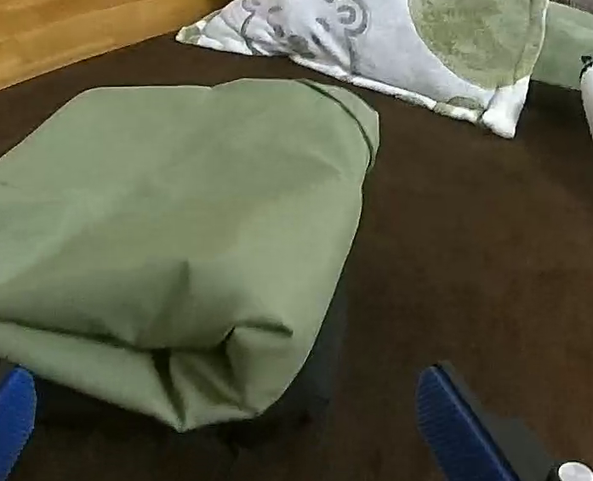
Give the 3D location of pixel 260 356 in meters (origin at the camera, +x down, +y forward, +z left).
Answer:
(0.051, 0.228, 0.015)

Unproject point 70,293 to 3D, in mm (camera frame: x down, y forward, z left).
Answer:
(29, 255, 117)

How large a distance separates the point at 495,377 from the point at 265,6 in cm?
78.2

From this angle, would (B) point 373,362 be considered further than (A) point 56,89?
No

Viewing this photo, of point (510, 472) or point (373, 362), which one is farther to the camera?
point (373, 362)

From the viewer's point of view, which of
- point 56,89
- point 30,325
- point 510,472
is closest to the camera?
point 510,472

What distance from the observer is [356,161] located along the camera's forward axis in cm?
39.9

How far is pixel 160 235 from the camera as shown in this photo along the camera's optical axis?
0.905 ft

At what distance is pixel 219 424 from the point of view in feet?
1.086

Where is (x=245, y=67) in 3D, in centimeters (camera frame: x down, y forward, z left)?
(-29.6, 86.4, 8.3)

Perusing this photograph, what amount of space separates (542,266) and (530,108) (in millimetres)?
437

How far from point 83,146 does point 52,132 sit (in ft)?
0.107

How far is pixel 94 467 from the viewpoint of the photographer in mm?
291

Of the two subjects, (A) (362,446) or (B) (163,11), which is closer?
(A) (362,446)

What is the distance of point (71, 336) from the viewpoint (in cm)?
26.9

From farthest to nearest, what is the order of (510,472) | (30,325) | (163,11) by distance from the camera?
(163,11) → (30,325) → (510,472)

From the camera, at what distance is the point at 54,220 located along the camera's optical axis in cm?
31.7

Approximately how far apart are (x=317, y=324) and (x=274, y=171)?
142mm

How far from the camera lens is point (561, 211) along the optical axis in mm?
596

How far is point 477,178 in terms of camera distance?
635 millimetres

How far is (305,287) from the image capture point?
251mm

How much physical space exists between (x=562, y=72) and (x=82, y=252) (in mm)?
816
